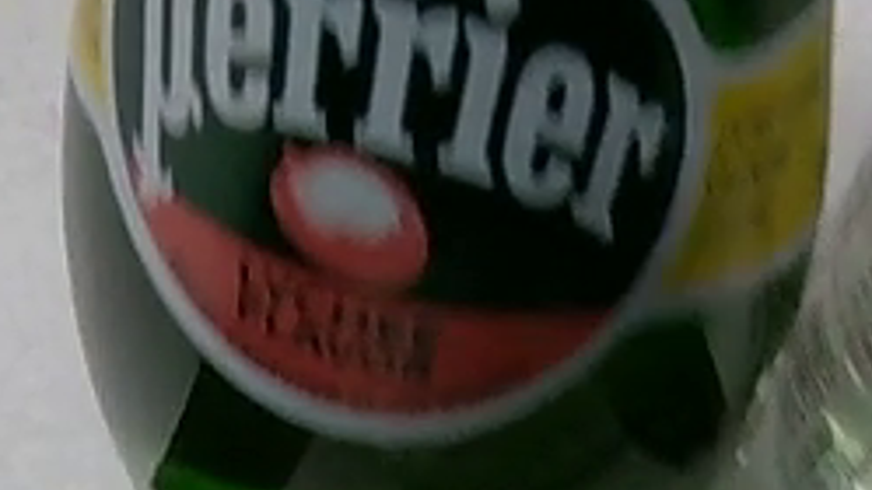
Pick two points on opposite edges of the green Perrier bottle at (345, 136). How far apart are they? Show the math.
Real size ≈ 5.2 cm
Opposite edges: (67, 129), (819, 150)
Apparent size = √((819 - 67)² + (150 - 129)²) = 752 px
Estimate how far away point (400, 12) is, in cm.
7.4
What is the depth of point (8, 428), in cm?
19.3
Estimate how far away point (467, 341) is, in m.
0.09
